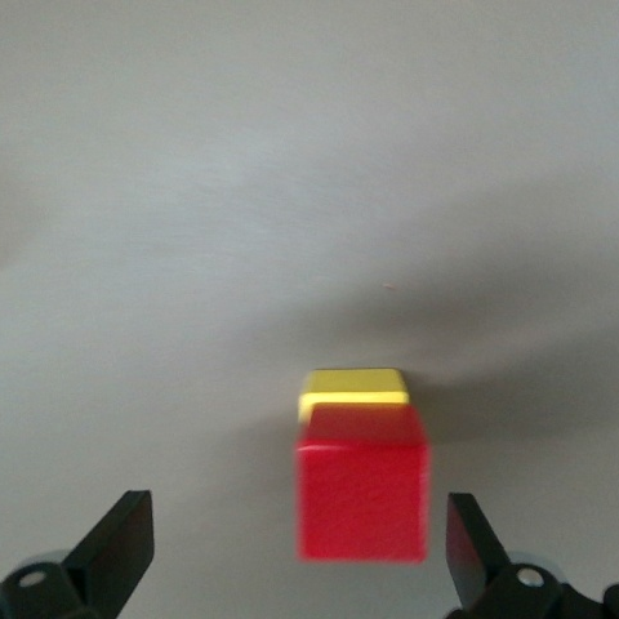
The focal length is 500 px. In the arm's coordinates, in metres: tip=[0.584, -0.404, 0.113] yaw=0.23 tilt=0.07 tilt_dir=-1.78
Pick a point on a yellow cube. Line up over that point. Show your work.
Yellow cube: at (368, 386)
Going straight down, the gripper lands at: (306, 476)
Gap right in the image: about 0.026 m
Gap up in the image: about 0.011 m
Image right, in the arm's axes = (cos(yaw), sin(yaw)) = (cos(0.23), sin(0.23)) = (0.974, 0.228)
Image up, in the arm's axes = (-sin(yaw), cos(yaw)) = (-0.228, 0.974)
Move = gap right * image right + gap up * image up = 0.026 * (0.974, 0.228) + 0.011 * (-0.228, 0.974) = (0.023, 0.017) m
Goal = tip + move = (0.584, -0.404) + (0.023, 0.017) = (0.607, -0.387) m
Distance to move = sqrt(0.023^2 + 0.017^2) = 0.029 m
Lined up before the move (within 0.02 m)? 0.029 >= 0.02, so no
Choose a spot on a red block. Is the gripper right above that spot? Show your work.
Red block: at (361, 451)
Going straight down, the gripper lands at: (306, 476)
Gap right in the image: about 0.020 m
Gap up in the image: about 0.009 m
Image right, in the arm's axes = (cos(yaw), sin(yaw)) = (cos(0.23), sin(0.23)) = (0.974, 0.228)
Image up, in the arm's axes = (-sin(yaw), cos(yaw)) = (-0.228, 0.974)
Move = gap right * image right + gap up * image up = 0.020 * (0.974, 0.228) + 0.009 * (-0.228, 0.974) = (0.017, 0.013) m
Goal = tip + move = (0.584, -0.404) + (0.017, 0.013) = (0.601, -0.391) m
Distance to move = sqrt(0.017^2 + 0.013^2) = 0.021 m
Lined up (within 0.02 m)? 0.021 >= 0.02, so no
